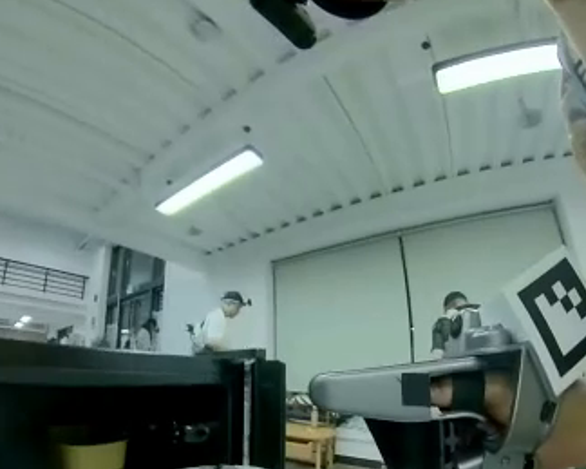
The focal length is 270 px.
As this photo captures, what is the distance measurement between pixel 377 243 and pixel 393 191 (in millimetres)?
636

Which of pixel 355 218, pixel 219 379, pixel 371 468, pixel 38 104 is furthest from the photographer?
pixel 355 218

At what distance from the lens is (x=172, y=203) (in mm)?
2605

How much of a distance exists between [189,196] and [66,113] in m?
1.318

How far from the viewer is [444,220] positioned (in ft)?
10.247

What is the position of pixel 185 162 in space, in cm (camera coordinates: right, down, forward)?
(-100.1, -75.0, 261.3)

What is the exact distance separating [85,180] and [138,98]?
4.204 ft

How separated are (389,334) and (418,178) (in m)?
1.726

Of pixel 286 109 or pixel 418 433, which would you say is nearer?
pixel 418 433

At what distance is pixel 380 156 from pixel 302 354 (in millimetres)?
2458

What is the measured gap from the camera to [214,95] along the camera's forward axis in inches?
82.54

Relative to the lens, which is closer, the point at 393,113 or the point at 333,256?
the point at 393,113

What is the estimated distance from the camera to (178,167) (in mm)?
2654

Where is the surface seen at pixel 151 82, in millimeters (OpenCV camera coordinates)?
(-954, -1201, 1867)

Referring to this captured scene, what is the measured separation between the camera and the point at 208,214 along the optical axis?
11.556ft

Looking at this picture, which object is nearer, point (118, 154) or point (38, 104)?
point (38, 104)

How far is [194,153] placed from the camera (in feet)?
8.335

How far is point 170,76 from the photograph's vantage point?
187.8 centimetres

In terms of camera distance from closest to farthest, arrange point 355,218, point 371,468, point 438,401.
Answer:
1. point 438,401
2. point 371,468
3. point 355,218

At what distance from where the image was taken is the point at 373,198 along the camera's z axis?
3458mm

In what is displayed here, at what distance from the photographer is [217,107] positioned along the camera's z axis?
2200 millimetres

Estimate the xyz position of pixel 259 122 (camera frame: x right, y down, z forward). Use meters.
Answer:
(-0.245, -0.946, 2.359)

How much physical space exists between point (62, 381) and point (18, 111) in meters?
2.766
